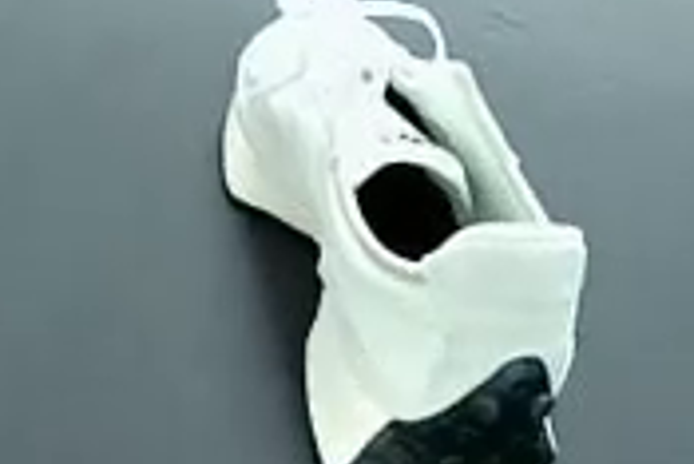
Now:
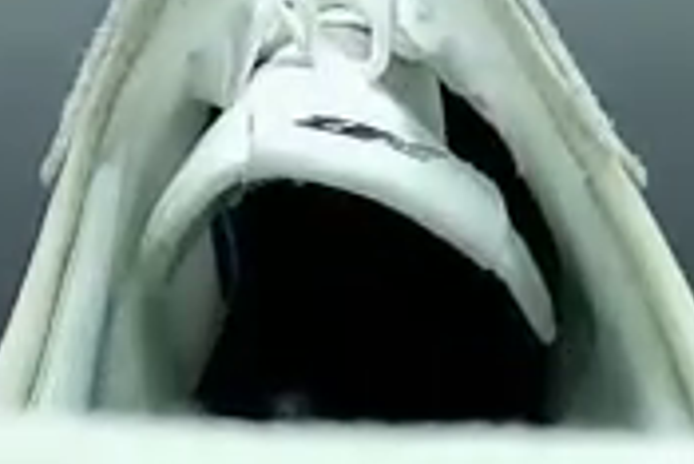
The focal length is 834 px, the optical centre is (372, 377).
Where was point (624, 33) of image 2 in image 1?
[598, 58]
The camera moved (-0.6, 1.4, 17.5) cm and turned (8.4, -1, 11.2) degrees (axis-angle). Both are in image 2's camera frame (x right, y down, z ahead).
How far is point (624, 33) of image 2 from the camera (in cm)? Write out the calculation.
Same point in image 1: (598, 58)
Lens distortion: too large to triangulate
Depth ≈ 44.0 cm
